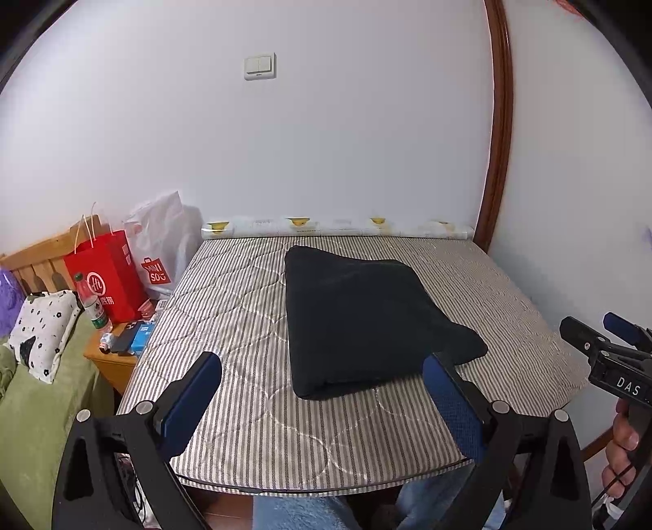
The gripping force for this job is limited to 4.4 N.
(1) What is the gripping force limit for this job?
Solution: 4.4 N
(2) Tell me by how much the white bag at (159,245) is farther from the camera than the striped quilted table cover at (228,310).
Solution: 0.143 m
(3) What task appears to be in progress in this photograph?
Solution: A dark piece of fabric appears to be being folded.
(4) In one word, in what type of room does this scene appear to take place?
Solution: Bedroom
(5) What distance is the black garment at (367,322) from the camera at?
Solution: 0.319 m
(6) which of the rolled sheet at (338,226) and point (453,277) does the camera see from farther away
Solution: The rolled sheet at (338,226)
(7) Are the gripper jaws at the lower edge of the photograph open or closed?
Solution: They are open.
